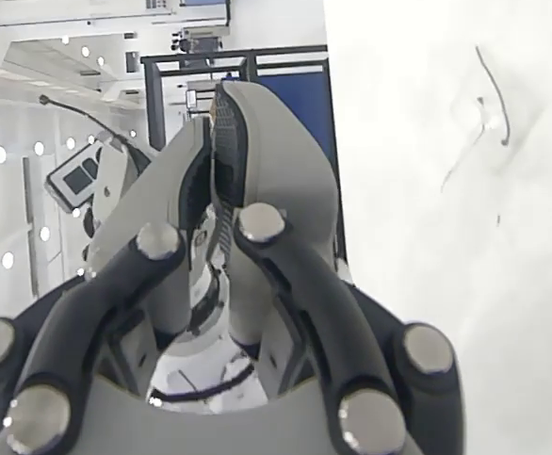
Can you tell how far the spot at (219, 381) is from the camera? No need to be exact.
Looks like 38 centimetres.
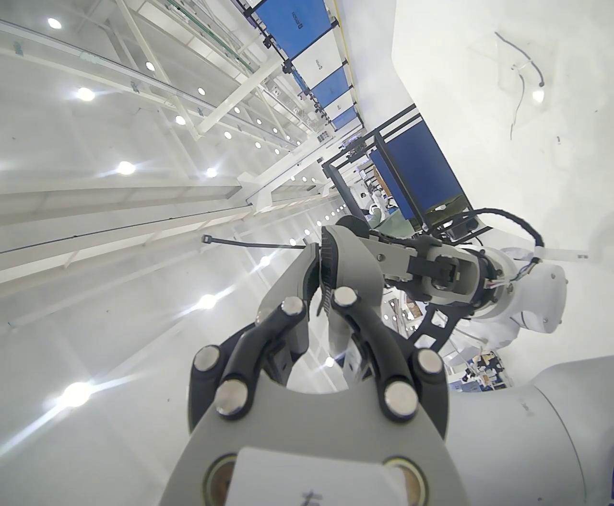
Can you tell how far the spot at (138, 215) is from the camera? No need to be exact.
Looks like 356 centimetres.
